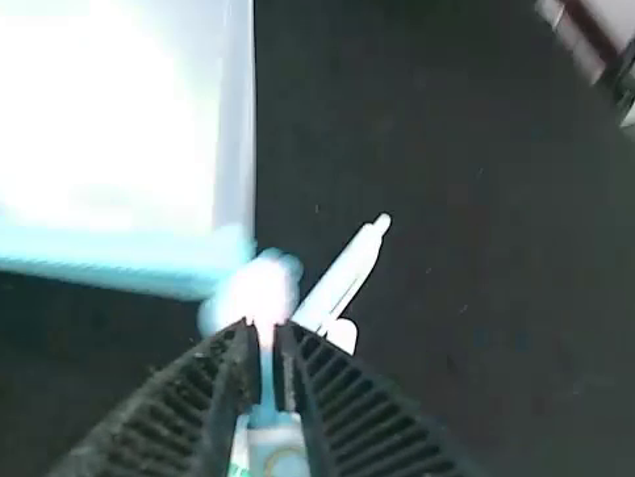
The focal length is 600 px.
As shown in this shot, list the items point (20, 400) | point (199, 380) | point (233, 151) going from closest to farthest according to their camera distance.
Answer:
point (199, 380), point (20, 400), point (233, 151)

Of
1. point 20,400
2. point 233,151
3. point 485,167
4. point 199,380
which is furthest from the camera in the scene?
point 485,167

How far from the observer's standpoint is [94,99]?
8.70 inches

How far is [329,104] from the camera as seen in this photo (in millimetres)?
268

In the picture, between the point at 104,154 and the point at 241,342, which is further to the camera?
the point at 104,154

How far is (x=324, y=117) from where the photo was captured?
265 millimetres

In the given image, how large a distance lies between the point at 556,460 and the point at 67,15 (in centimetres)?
27.7

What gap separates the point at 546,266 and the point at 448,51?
121mm

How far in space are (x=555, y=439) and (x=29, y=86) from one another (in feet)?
0.866

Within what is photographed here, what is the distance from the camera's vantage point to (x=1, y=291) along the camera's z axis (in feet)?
0.617

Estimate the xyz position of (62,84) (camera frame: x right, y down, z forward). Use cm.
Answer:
(-9.2, -5.5, 21.7)

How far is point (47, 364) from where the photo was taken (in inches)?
7.40

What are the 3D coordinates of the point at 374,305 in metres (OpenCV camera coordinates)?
(0.024, 0.028, 0.250)

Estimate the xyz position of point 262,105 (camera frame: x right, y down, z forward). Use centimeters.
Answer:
(-2.3, -5.6, 25.3)

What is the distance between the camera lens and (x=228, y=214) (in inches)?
9.12

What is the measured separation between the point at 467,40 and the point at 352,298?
16.5 centimetres

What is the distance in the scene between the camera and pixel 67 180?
8.19 inches

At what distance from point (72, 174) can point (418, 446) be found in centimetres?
16.3

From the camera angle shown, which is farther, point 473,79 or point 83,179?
point 473,79

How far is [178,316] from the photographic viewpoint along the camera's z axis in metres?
0.211

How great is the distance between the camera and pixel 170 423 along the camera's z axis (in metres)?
0.099

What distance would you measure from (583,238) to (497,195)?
0.059 meters
